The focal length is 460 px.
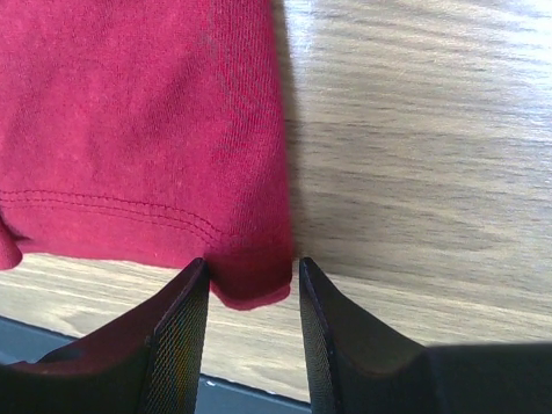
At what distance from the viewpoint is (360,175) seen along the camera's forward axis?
0.12 m

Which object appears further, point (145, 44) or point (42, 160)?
point (42, 160)

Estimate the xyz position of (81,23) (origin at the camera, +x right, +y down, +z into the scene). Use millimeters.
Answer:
(-51, -48, 118)

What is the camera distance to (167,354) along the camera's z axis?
0.301 ft

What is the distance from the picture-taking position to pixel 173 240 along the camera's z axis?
0.16m

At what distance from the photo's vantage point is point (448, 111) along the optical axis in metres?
0.11

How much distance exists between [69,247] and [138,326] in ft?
0.33

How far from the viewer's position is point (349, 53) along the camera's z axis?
4.18 inches

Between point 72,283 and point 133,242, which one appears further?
point 72,283

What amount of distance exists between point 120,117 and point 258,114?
44mm

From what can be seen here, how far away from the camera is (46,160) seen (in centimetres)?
15.2

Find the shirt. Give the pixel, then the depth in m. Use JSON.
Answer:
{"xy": [93, 79], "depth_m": 0.127}

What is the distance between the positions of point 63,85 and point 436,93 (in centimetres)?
10.3

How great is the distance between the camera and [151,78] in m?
0.12

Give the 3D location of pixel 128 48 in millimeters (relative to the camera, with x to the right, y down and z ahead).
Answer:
(-39, -42, 118)

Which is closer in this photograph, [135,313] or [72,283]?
[135,313]

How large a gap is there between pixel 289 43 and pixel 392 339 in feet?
0.23

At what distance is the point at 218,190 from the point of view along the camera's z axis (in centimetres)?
13.4
